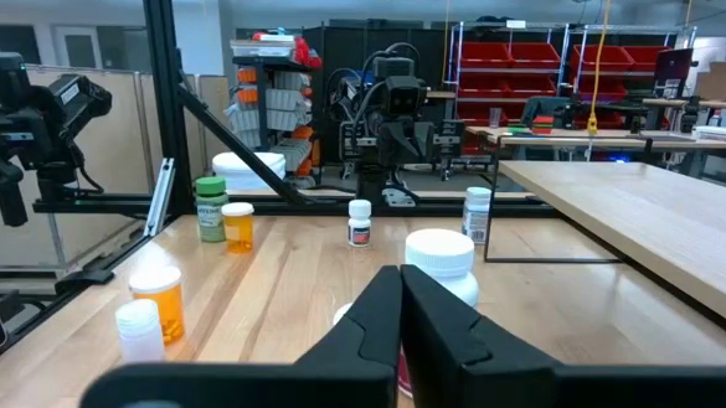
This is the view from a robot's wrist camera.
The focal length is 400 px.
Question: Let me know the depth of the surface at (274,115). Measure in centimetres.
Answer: I'd say 281.3 cm.

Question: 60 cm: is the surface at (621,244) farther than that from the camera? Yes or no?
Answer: No

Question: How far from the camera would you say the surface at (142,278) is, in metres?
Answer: About 0.369 m.

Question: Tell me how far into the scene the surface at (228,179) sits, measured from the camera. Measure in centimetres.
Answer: It's 239.9 cm away.

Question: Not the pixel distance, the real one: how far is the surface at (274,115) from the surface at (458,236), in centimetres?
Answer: Somewhere around 267.1 cm.

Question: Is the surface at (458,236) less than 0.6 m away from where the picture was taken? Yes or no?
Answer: Yes

